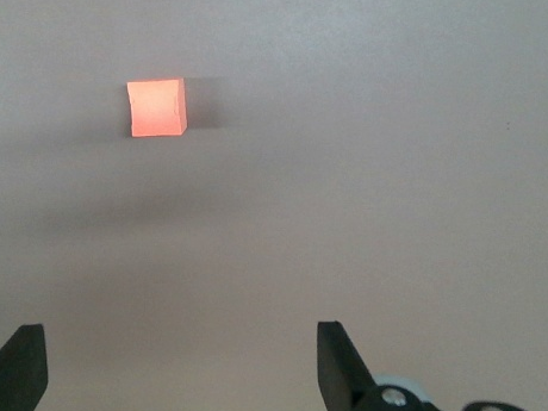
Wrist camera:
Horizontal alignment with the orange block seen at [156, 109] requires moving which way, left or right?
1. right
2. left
2. left
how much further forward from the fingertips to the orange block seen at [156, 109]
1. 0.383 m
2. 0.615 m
1. 0.383 m
